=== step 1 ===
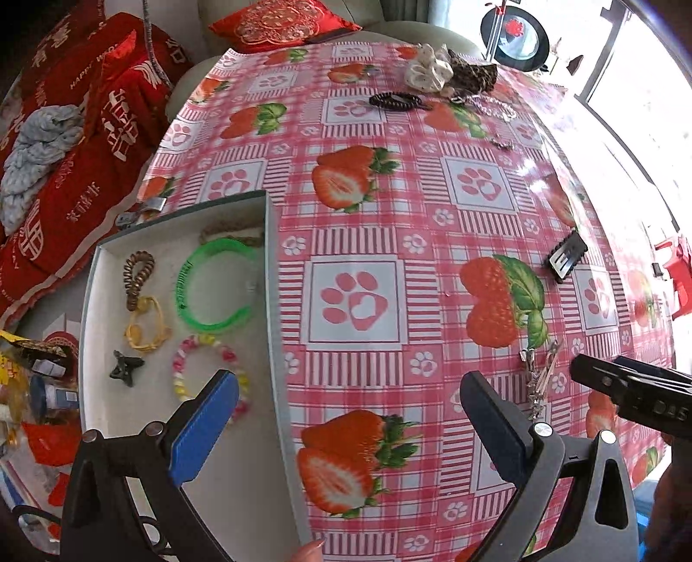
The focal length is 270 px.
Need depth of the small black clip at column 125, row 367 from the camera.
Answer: 16.5 centimetres.
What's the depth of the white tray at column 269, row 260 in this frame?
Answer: 17.5 centimetres.
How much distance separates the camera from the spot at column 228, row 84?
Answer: 32.3 centimetres.
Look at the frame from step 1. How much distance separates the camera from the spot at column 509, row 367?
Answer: 17.6 centimetres.
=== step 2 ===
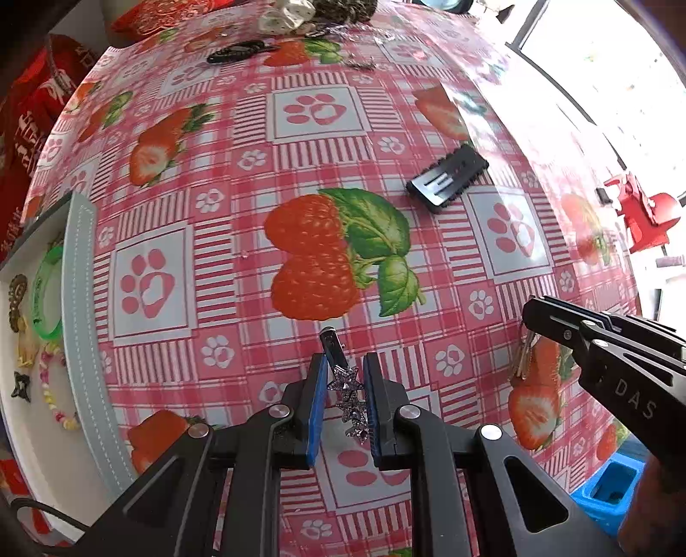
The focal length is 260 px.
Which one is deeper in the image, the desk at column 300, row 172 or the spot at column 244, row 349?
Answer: The desk at column 300, row 172.
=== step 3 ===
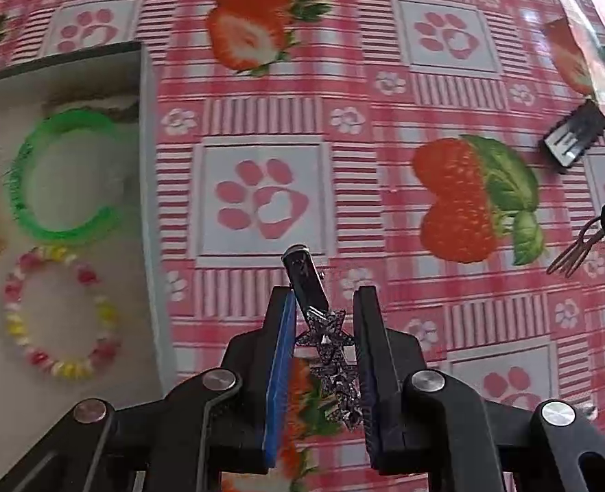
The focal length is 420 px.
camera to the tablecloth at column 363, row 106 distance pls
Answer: 24.0 centimetres.
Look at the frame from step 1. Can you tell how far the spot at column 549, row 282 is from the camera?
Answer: 19.5 centimetres.
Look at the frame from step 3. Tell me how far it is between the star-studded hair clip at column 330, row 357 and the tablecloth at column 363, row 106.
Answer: 16.4 centimetres.
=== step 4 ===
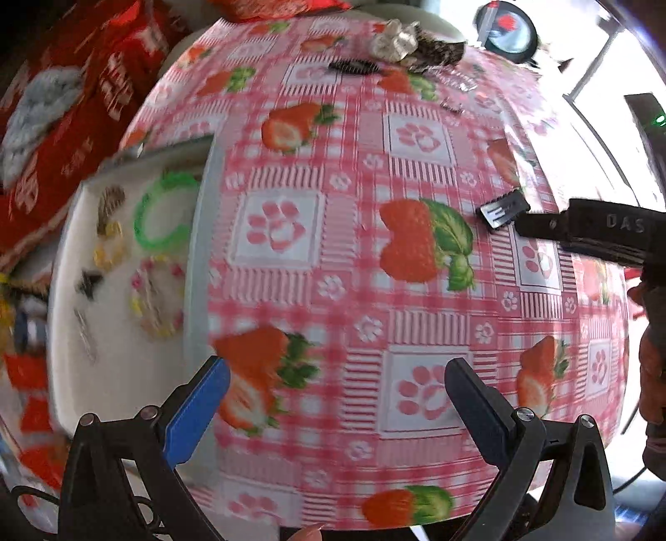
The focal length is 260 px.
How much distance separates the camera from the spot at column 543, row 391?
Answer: 16.9 centimetres.
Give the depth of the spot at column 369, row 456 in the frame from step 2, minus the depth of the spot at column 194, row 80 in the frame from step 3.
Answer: -11.0 centimetres.
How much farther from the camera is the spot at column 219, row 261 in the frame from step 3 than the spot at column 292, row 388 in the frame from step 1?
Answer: 3.5 centimetres.
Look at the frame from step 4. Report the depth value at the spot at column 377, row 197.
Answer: 21.0 centimetres.
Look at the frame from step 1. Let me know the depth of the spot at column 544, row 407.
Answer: 16.3 centimetres.
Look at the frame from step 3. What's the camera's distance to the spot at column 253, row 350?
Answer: 9.7 centimetres.
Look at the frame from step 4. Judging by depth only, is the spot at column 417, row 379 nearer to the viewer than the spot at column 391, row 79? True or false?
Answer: True.
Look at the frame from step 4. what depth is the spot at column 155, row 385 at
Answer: 16.3 centimetres.
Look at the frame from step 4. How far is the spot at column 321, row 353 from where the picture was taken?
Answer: 18.0 centimetres.
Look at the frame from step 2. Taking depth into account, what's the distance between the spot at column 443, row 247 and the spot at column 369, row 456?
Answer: 13.2 centimetres.
